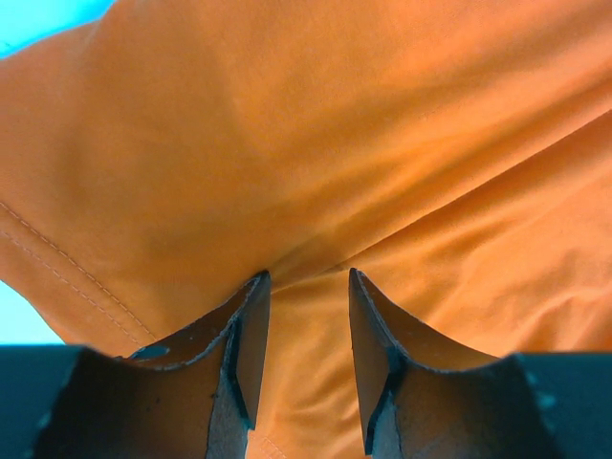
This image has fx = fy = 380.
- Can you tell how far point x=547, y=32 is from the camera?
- 0.127 m
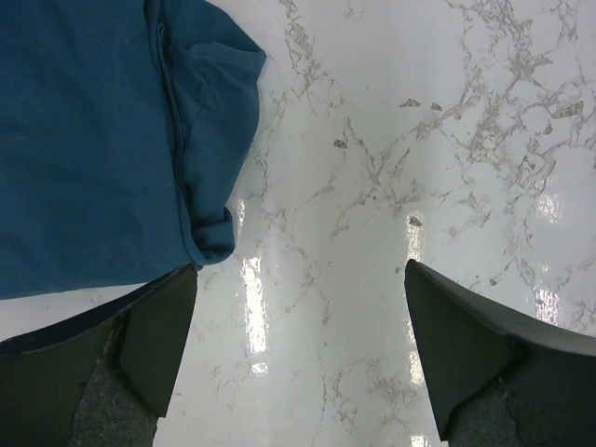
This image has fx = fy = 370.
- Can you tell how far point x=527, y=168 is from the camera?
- 0.287 m
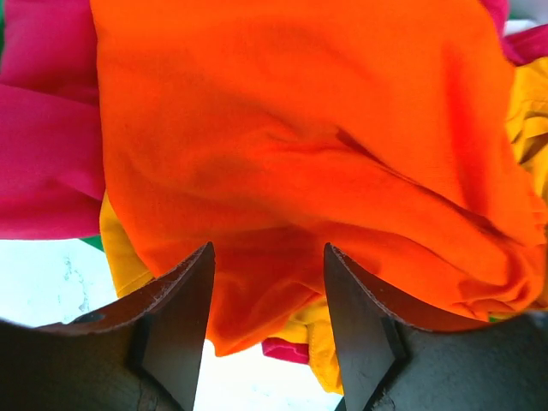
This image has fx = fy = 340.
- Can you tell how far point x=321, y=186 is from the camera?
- 0.143 m
